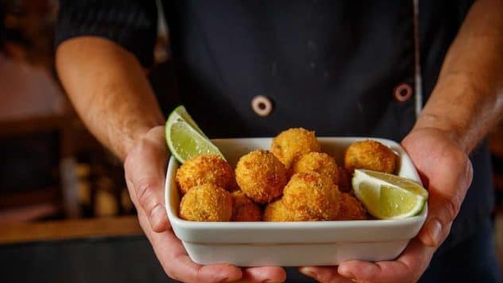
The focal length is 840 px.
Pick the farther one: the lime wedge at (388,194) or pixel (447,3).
pixel (447,3)
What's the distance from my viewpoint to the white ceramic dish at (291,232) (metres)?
around 0.637 m
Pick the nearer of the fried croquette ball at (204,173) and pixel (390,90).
the fried croquette ball at (204,173)
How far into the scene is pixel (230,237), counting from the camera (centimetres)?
around 63.9 cm
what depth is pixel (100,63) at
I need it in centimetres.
around 87.6 cm
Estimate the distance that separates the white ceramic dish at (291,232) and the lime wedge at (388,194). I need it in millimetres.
around 96 mm
